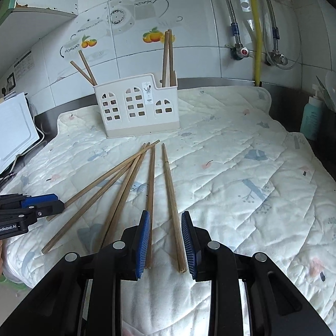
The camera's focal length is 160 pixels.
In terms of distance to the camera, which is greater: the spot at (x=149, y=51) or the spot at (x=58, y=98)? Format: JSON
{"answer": "spot at (x=58, y=98)"}
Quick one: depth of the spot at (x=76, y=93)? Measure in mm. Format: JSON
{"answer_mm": 498}
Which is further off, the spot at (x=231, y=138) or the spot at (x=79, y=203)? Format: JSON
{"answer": "spot at (x=231, y=138)"}
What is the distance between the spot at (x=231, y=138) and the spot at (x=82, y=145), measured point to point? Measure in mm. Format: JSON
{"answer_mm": 368}
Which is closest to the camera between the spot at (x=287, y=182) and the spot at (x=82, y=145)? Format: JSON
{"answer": "spot at (x=287, y=182)"}
